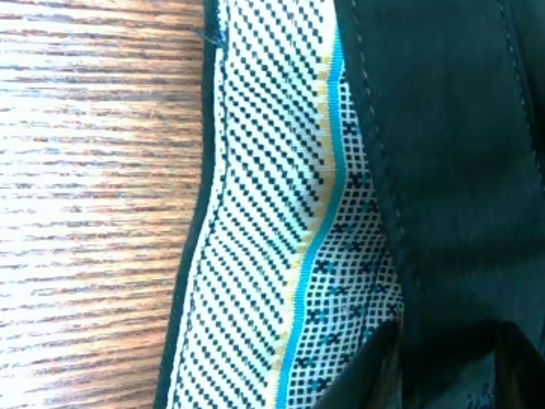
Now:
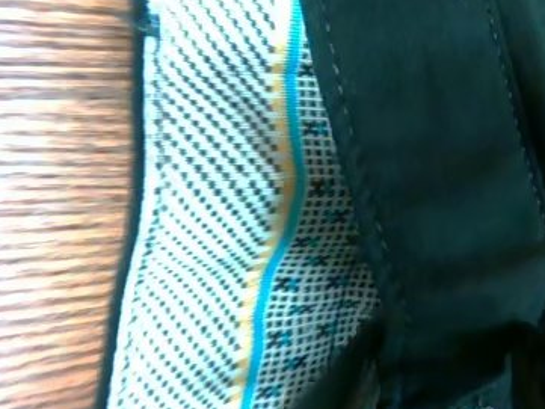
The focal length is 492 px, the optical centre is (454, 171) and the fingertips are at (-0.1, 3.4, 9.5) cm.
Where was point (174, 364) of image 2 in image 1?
[227, 332]
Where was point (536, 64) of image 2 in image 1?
out of view
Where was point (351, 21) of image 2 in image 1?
[380, 34]
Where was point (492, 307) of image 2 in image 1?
[502, 295]
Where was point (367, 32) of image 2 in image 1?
[394, 43]
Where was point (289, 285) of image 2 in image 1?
[327, 268]
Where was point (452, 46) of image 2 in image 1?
[470, 57]
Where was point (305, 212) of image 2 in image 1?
[344, 201]
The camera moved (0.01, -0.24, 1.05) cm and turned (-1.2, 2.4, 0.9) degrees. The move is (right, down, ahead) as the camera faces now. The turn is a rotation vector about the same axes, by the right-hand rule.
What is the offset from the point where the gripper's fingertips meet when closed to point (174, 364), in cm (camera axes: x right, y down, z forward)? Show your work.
In image 1: (227, 332)
Lens distortion: small
Corrected for the turn = (227, 332) rotated by (1.2, -2.4, -0.9) degrees = (206, 328)
Disparity in y = 328 - 364 = -36 px
Pixels from centre = 328 - 171 = 157 px
Depth = (focal length * move down - pixels from centre * move ahead) / disparity = (492 * (-0.24) - 157 * 1.05) / (-36) = (-118.08 - 164.85) / (-36) = -282.93 / (-36) = 7.9 cm
Right of the camera = (x - centre x) * depth / focal length = (174 - 454) * 7.9 / 492 = -4.5 cm
Down from the camera = (y - centre y) * depth / focal length = (364 - 171) * 7.9 / 492 = 3.1 cm
Offset = (right, down, depth) - fingertips = (-4.5, 3.1, 7.9) - (-0.1, 3.4, 9.5) = (-4.4, -0.3, -1.6) cm
Between the fingers? maybe
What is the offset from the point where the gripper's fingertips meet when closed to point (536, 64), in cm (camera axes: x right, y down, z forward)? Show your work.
In image 1: out of view, so can't triangulate
Depth by eye ~ 10.4 cm
Right of the camera = (x - centre x) * depth / focal length = (536 - 454) * 10.4 / 492 = 1.7 cm
Down from the camera = (y - centre y) * depth / focal length = (64 - 171) * 10.4 / 492 = -2.3 cm
Offset = (right, down, depth) - fingertips = (1.7, -2.3, 10.4) - (-0.1, 3.4, 9.5) = (1.8, -5.7, 0.9) cm
Between the fingers? no
